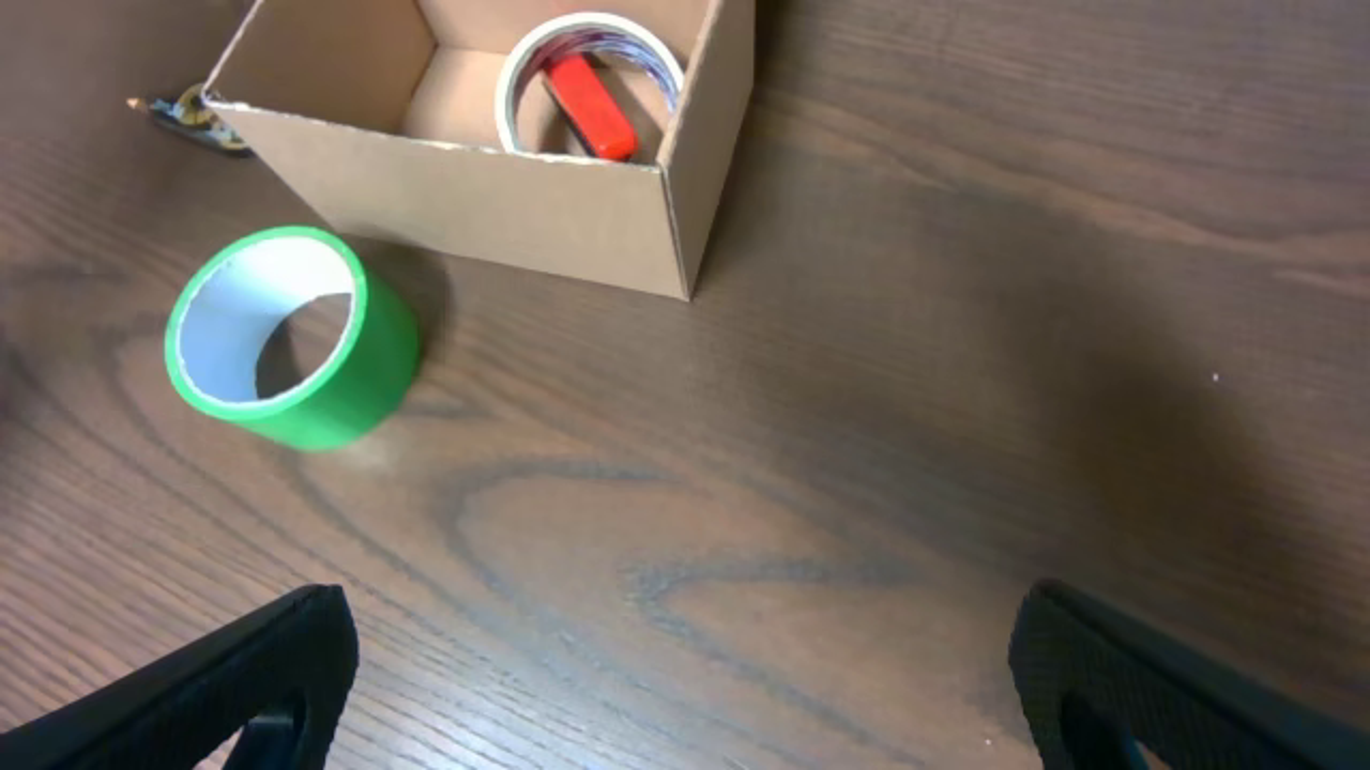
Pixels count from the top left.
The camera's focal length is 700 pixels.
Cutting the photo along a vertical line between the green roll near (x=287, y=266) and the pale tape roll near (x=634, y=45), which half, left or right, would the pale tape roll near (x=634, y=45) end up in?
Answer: right
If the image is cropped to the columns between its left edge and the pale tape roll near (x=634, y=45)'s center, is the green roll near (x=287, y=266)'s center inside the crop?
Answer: yes
